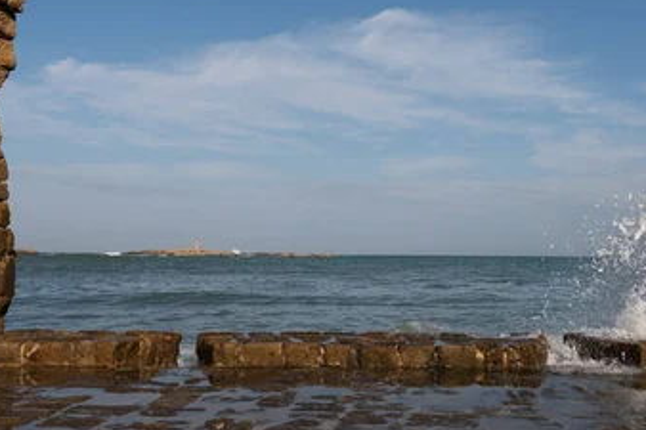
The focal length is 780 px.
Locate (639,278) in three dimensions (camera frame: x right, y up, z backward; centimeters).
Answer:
(444, -89, -1066)

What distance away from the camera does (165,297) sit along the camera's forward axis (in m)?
31.6

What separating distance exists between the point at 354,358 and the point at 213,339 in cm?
155

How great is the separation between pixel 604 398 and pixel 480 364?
5.72 ft

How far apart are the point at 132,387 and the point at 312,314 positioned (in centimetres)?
1843

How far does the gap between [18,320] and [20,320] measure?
68 mm

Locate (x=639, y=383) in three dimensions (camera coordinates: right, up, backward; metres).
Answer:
(3.03, -1.61, -7.25)

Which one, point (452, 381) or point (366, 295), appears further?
point (366, 295)

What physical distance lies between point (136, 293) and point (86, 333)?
2578cm

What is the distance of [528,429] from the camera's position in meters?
5.26

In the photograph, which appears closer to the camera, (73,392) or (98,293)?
(73,392)

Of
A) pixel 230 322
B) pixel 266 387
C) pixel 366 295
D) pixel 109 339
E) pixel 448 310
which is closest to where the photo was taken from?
pixel 266 387

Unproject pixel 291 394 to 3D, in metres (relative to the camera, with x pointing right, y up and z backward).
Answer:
(-0.26, -1.53, -6.61)

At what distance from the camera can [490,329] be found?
20.8m

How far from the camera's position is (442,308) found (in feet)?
88.7

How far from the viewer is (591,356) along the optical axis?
8.73m

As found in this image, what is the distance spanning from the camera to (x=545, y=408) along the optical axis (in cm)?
601

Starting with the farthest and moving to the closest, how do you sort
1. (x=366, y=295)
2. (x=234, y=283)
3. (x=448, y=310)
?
(x=234, y=283) > (x=366, y=295) > (x=448, y=310)

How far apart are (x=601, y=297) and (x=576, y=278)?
977 inches

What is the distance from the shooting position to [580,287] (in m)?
45.1

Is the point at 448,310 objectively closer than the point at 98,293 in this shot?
Yes

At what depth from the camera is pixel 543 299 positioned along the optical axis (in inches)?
1275

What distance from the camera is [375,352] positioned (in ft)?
26.3
